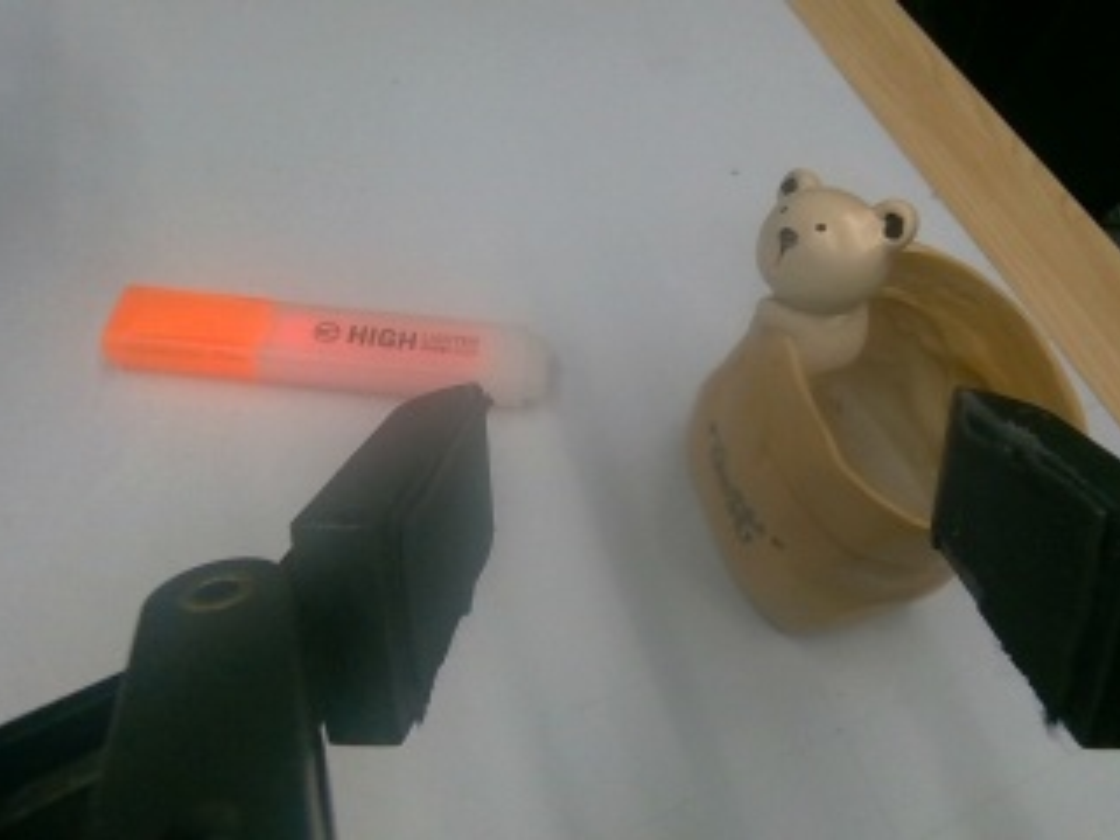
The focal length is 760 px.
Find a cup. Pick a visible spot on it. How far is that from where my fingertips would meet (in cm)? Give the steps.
Where the fingertips would meet: pixel (712, 464), depth: about 11.2 cm
Cup: pixel (852, 474), depth: about 15.3 cm
Ahead = object depth - fingertip depth = 15.3 - 11.2 = 4.1 cm
Right of the fingertips: about 3.1 cm
Down from the fingertips: about 0.4 cm
Total distance = sqrt(ahead^2 + right^2 + down^2) = sqrt(4.1^2 + 3.1^2 + 0.4^2) = 5.2 cm
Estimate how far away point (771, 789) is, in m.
0.19
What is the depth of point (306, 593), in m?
0.07
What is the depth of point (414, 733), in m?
0.18
